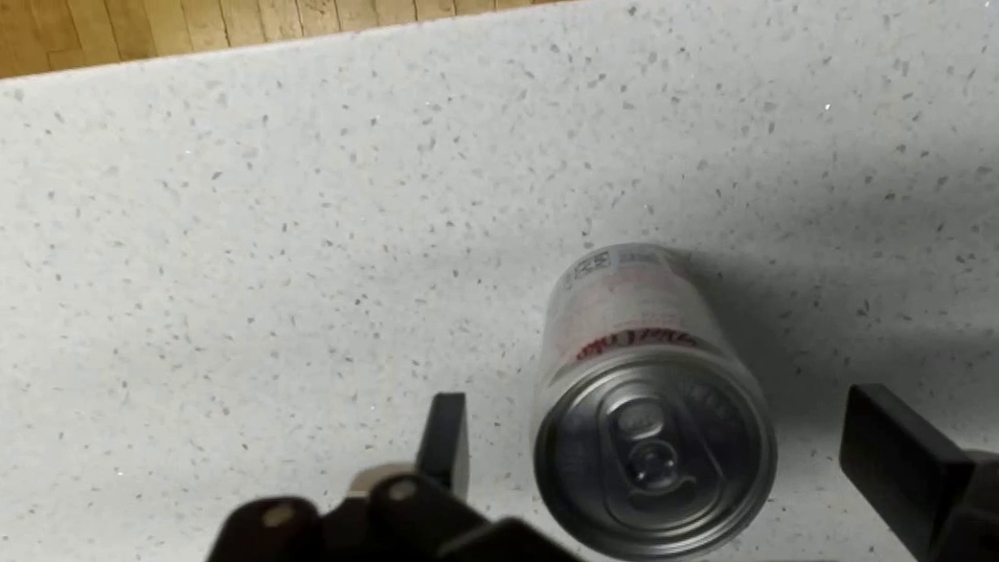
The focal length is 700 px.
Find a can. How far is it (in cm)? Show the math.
Pixel: (652, 429)
Edges: (534, 470), (734, 351)
Span in pixels = √((734 − 534)² + (470 − 351)²) = 233 px
True span ≈ 5.4 cm
Depth = focal length × true span ÷ span in pixels = 700 × 5.4 ÷ 233 = 16.2 cm
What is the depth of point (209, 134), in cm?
24.5
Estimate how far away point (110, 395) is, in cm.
28.1
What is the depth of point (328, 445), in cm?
28.0
